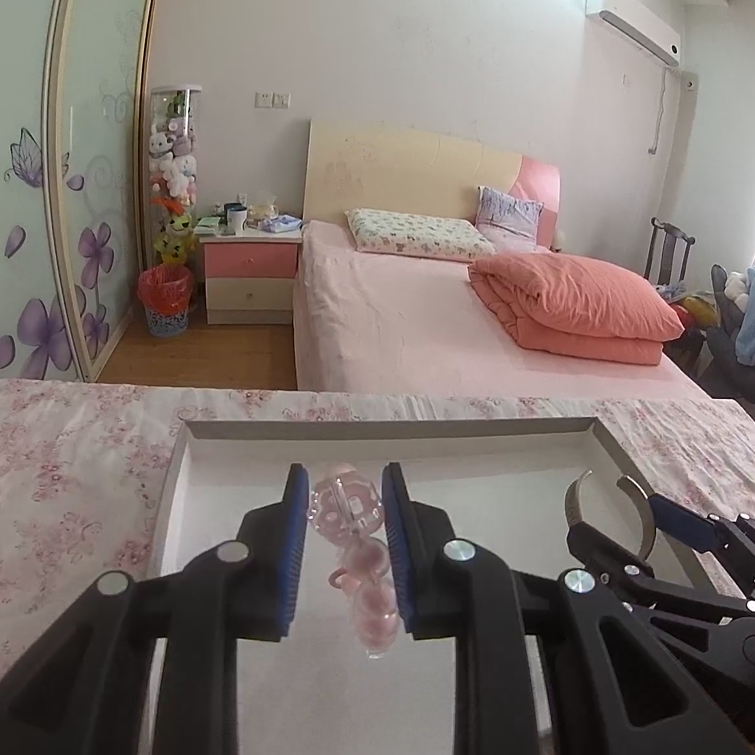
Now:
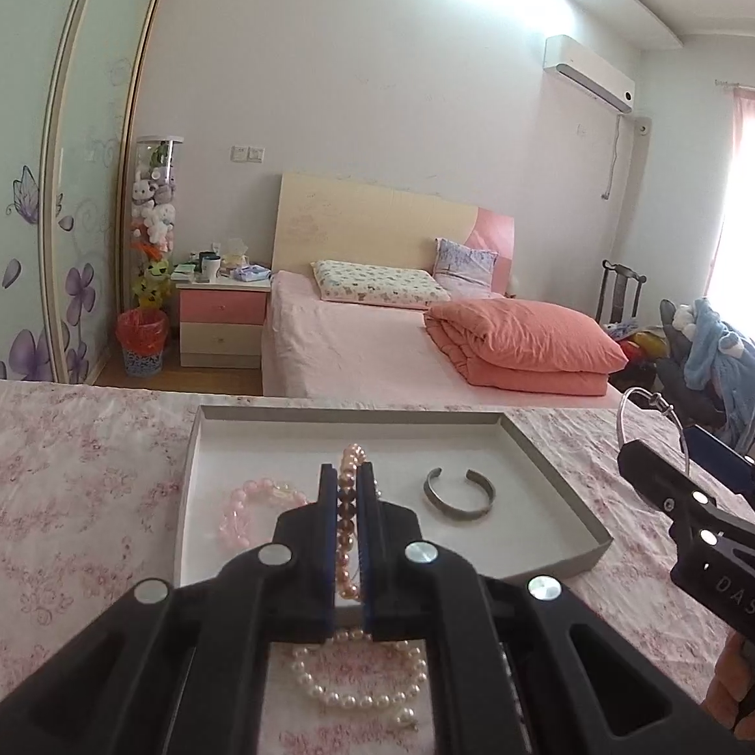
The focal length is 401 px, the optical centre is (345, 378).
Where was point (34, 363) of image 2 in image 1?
[47, 332]
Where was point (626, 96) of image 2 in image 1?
[672, 48]
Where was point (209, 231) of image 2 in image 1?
[237, 179]
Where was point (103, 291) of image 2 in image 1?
[122, 249]
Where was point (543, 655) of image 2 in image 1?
on the gripper
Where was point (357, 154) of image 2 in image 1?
[391, 97]
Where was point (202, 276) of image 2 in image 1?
[228, 229]
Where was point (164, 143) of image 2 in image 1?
[180, 93]
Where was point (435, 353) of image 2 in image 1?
[481, 311]
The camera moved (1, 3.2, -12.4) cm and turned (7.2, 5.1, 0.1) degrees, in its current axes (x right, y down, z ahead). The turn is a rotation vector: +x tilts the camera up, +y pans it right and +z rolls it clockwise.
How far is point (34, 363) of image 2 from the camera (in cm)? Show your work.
Same point in image 1: (47, 332)
Lens distortion: too large to triangulate
Depth ≈ 111.7 cm
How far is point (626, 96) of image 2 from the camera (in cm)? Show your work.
Same point in image 1: (672, 48)
Lens distortion: too large to triangulate
Depth ≈ 185.2 cm
